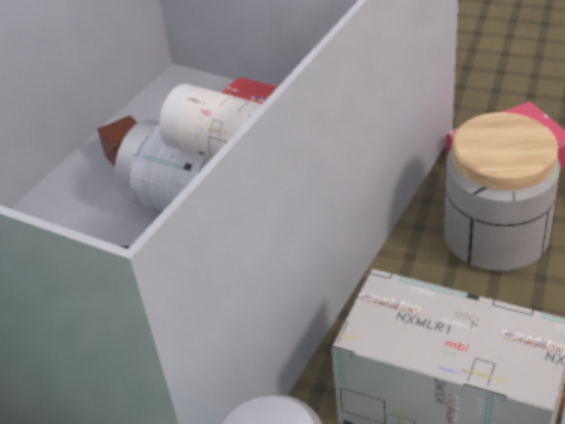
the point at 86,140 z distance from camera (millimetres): 810
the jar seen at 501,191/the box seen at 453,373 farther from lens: jar
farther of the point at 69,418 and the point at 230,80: point at 230,80
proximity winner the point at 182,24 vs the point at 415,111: point at 415,111
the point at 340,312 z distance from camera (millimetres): 636
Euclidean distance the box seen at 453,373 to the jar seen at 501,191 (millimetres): 157
